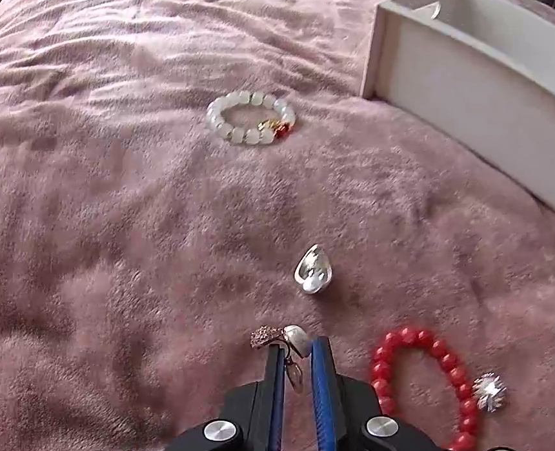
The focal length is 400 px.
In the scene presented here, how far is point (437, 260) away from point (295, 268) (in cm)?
8.9

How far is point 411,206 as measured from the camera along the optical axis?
253mm

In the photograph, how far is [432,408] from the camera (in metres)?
0.174

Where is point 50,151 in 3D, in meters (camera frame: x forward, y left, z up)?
(0.242, 0.158, 0.054)

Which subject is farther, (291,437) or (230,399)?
(291,437)

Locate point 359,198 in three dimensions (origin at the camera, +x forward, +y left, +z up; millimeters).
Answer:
(250, -52, 18)

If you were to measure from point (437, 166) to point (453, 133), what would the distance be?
2.17 inches

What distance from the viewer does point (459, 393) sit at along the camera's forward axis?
0.179 m

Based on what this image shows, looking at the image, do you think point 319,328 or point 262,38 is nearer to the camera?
point 319,328

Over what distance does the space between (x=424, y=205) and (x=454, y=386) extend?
123 millimetres

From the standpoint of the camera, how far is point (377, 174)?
267 mm

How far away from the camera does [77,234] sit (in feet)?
0.676

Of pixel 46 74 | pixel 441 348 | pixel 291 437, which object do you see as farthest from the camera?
pixel 46 74

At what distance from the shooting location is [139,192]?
0.229 m

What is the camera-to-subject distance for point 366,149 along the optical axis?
282 millimetres

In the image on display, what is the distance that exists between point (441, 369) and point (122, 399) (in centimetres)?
16.1

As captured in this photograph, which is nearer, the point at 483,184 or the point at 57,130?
the point at 57,130

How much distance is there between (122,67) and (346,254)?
0.256 metres

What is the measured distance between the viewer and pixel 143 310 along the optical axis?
0.187 m

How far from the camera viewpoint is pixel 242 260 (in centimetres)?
21.2

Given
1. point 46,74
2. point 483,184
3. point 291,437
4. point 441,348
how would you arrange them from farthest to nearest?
point 46,74
point 483,184
point 441,348
point 291,437

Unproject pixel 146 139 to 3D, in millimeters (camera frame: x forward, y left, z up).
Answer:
(259, 90, 60)

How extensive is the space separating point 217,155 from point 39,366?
0.552ft
